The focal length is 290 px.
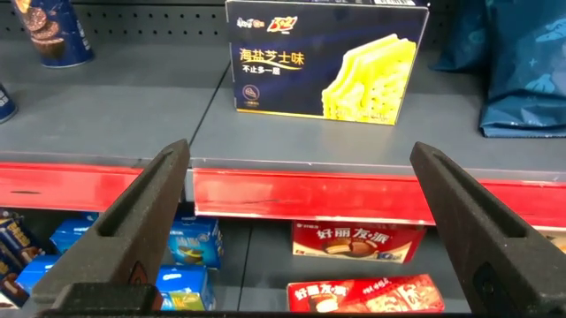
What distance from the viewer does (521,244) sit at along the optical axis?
0.075 m

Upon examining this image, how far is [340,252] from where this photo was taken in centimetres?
62.2

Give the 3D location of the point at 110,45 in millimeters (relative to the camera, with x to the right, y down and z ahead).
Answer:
(-285, -187, 477)

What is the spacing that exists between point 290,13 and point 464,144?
0.207m

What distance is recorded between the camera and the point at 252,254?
2.046 feet

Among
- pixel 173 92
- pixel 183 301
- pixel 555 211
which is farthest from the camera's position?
pixel 183 301

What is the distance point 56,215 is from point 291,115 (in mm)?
599

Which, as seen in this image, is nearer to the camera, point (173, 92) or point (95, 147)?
point (95, 147)

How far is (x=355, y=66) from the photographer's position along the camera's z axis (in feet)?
0.967

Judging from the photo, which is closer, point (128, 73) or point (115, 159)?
point (115, 159)

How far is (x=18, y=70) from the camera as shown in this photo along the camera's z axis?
387 mm

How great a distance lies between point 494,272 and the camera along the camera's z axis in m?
0.075

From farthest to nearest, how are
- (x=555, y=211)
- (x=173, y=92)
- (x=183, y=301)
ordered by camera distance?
(x=183, y=301) → (x=173, y=92) → (x=555, y=211)

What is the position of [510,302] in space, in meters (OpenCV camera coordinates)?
(0.055, 0.035, 0.069)

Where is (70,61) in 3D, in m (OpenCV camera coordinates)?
(-0.296, -0.135, 0.401)

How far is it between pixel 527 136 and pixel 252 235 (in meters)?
0.525

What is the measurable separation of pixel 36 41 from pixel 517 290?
520mm

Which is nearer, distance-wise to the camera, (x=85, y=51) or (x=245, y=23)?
(x=245, y=23)

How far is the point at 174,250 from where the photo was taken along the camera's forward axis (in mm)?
563

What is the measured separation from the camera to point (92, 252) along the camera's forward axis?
69 millimetres

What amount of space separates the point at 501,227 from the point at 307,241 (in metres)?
0.553

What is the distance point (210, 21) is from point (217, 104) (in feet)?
0.735

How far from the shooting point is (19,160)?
0.819ft
